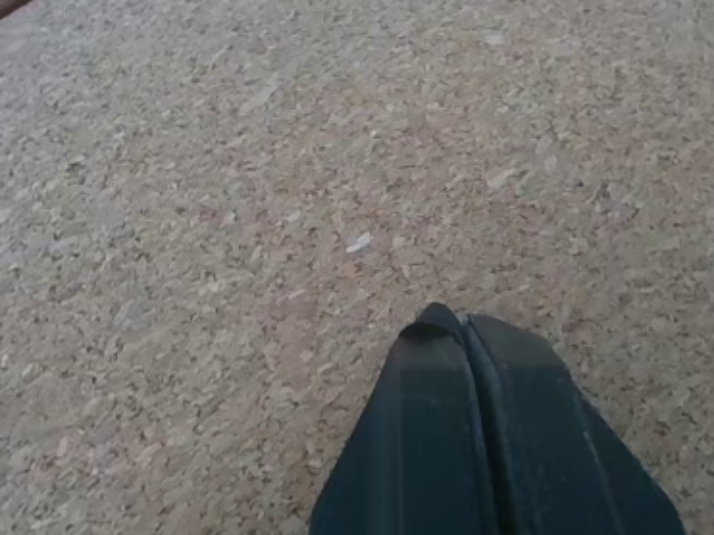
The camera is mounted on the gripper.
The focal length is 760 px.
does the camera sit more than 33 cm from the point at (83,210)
no
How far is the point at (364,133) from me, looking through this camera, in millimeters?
134 mm
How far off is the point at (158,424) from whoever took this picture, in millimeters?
107 mm
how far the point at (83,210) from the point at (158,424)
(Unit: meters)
0.05 m
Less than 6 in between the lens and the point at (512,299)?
yes
